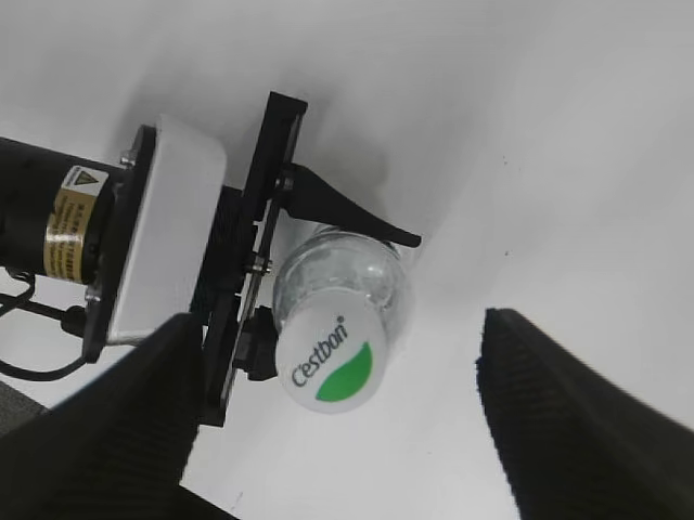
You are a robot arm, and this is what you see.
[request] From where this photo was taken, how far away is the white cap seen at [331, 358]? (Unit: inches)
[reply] Around 5.8 inches.
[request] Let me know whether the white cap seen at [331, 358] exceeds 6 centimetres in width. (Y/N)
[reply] N
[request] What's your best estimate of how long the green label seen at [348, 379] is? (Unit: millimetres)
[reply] Estimated 18 millimetres.
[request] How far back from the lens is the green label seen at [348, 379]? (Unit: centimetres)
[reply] The camera is 14.9 centimetres from the green label seen at [348, 379].
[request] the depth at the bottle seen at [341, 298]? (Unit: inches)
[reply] It's 6.1 inches away.
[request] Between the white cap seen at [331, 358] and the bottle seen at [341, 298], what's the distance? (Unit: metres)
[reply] Somewhere around 0.017 metres.
